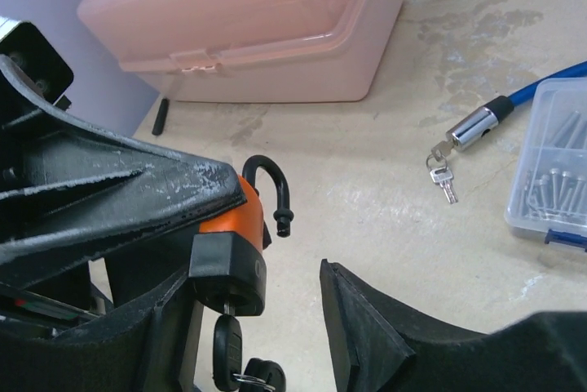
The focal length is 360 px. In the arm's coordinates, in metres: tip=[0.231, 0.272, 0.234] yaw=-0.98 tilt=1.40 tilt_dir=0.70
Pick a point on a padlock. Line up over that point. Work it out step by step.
Padlock: pixel (239, 232)
Going straight down, the gripper lands at: (264, 263)
Offset right in the image ~ 0.010 m (as if seen from straight overhead; perspective puts the point's pixel left of the landing spot)
Offset up in the image ~ -0.002 m
Image right, in the arm's axes = (cos(yaw), sin(yaw)) = (cos(-0.98), sin(-0.98)) = (0.557, -0.830)
Image up, in the arm's axes = (-sin(yaw), cos(yaw)) = (0.830, 0.557)
Move = offset right * image right + offset up * image up = 0.010 * (0.557, -0.830) + (-0.002) * (0.830, 0.557) = (0.004, -0.009) m
Target = tip + move = (0.231, 0.272) + (0.004, -0.009) = (0.235, 0.263) m
Distance to move = sqrt(0.004**2 + (-0.009)**2) = 0.010 m
Already lined up (within 0.02 m)? 0.010 < 0.02, so yes
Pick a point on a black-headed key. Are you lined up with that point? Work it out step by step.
Black-headed key: pixel (226, 348)
Going straight down, the gripper lands at: (264, 263)
Offset right in the image ~ -0.004 m
Offset up in the image ~ -0.036 m
Image right, in the arm's axes = (cos(yaw), sin(yaw)) = (cos(-0.98), sin(-0.98)) = (0.557, -0.830)
Image up, in the arm's axes = (-sin(yaw), cos(yaw)) = (0.830, 0.557)
Move = offset right * image right + offset up * image up = -0.004 * (0.557, -0.830) + (-0.036) * (0.830, 0.557) = (-0.032, -0.017) m
Target = tip + move = (0.231, 0.272) + (-0.032, -0.017) = (0.199, 0.255) m
Distance to move = sqrt((-0.032)**2 + (-0.017)**2) = 0.036 m
Lined up (within 0.02 m)? 0.036 >= 0.02, so no
